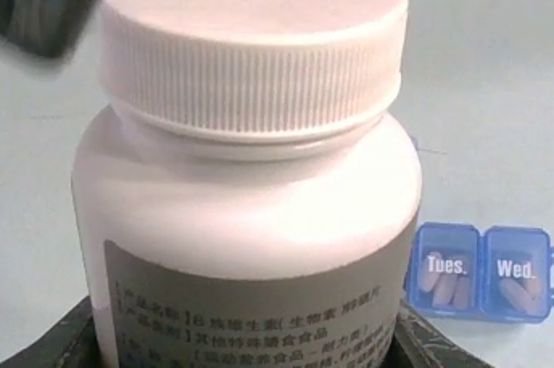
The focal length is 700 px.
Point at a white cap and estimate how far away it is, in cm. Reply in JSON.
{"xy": [252, 26], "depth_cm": 7.5}
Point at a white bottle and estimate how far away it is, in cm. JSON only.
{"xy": [247, 166], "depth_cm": 8.1}
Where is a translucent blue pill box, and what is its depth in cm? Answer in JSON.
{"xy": [479, 273], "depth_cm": 29.4}
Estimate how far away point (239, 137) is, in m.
0.078
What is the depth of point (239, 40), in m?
0.073
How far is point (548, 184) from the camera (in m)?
0.326
